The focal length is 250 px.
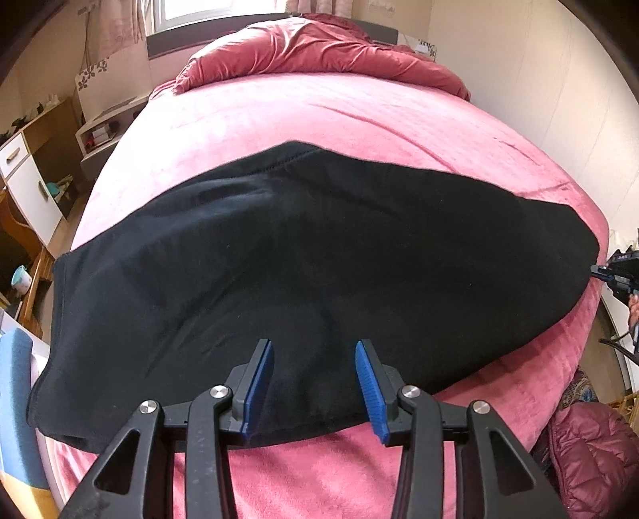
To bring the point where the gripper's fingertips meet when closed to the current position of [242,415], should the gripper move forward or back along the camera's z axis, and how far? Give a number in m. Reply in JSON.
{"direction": "back", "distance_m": 0.064}

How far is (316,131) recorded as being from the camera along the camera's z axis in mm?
338

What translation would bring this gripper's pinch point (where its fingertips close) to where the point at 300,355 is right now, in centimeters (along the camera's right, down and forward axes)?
(-0.8, 1.1, 1.3)

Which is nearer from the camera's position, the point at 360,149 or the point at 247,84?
the point at 360,149

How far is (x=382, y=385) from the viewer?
0.08m

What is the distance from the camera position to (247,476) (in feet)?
0.36

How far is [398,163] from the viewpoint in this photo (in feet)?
0.97

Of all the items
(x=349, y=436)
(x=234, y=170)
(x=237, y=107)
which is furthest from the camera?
(x=237, y=107)

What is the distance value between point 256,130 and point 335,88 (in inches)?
17.55

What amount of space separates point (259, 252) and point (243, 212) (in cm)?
3.4

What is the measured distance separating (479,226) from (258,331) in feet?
0.72

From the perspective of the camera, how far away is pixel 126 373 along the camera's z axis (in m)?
0.12

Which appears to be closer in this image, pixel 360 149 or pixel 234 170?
pixel 234 170

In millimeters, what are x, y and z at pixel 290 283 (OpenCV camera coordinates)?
(-16, 3, 173)

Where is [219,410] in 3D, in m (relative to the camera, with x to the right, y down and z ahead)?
(-0.031, 0.043, 0.067)

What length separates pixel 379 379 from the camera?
0.276 feet

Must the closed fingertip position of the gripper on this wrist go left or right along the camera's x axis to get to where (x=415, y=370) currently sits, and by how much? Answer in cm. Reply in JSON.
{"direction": "right", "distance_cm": 6.7}

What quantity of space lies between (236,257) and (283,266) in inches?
1.41

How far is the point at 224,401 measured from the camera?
0.07m

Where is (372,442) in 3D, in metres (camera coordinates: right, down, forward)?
(0.039, 0.107, 0.132)

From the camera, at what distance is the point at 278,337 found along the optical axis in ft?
0.49

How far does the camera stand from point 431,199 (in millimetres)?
201

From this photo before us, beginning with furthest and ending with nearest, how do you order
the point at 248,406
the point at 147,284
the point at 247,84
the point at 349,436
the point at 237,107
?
the point at 247,84, the point at 237,107, the point at 147,284, the point at 349,436, the point at 248,406

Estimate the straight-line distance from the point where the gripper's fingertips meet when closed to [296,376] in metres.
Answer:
0.03

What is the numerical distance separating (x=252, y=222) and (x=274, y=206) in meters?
0.02

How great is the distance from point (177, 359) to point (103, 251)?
0.16 metres

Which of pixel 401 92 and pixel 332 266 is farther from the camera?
pixel 401 92
